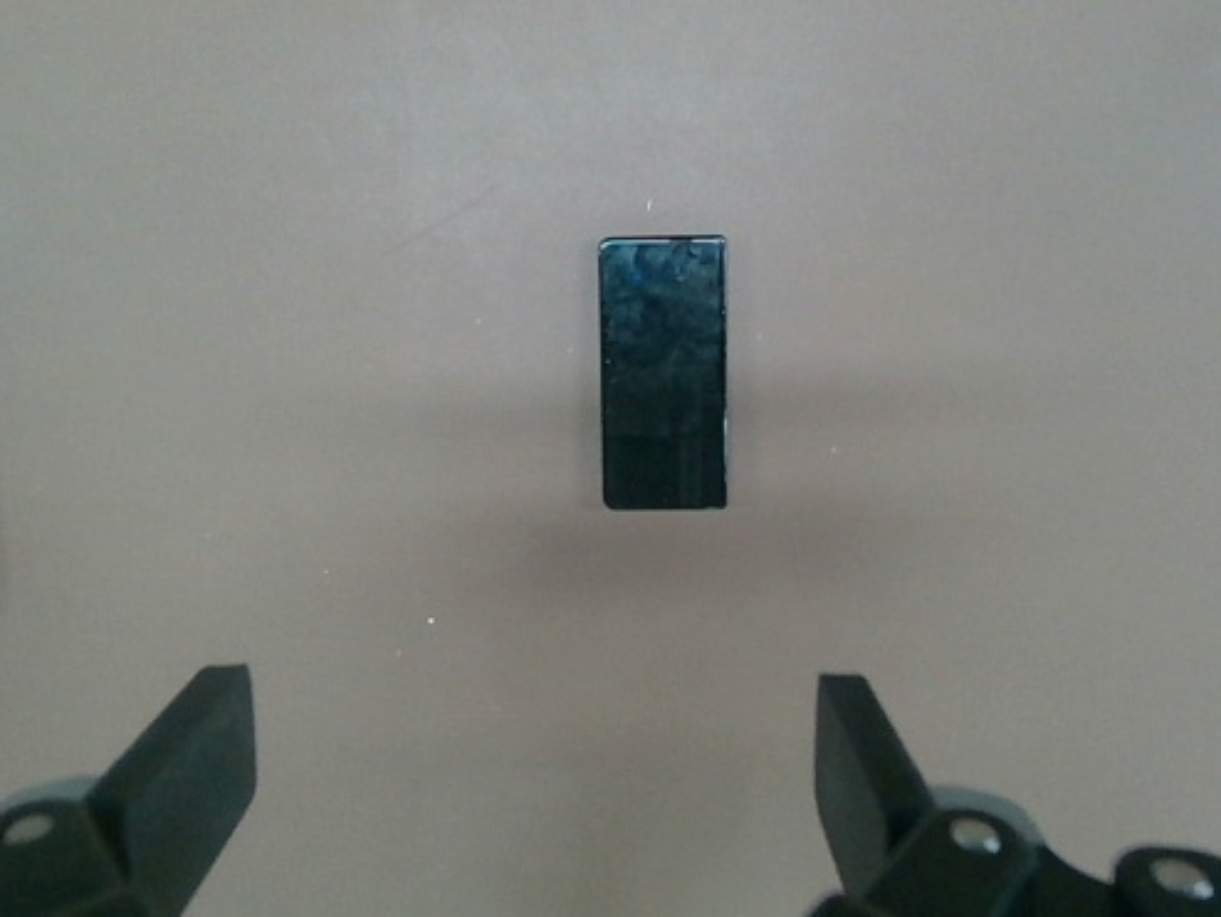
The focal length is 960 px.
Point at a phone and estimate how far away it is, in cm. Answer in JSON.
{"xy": [663, 283], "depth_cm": 54.3}
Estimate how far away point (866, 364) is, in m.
0.552
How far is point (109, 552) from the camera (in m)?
0.572
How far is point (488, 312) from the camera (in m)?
0.553
